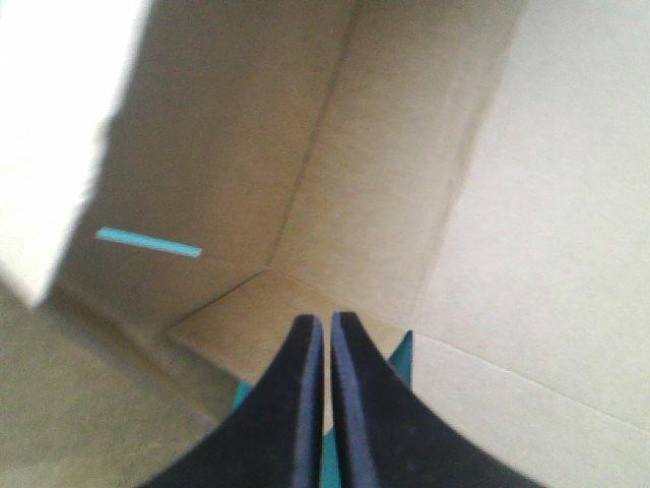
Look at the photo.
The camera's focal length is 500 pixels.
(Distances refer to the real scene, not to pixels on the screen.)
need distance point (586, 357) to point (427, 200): approximately 112 mm
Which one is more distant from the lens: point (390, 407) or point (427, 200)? point (427, 200)
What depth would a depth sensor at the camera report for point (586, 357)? approximately 255 mm
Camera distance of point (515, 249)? approximately 269 mm
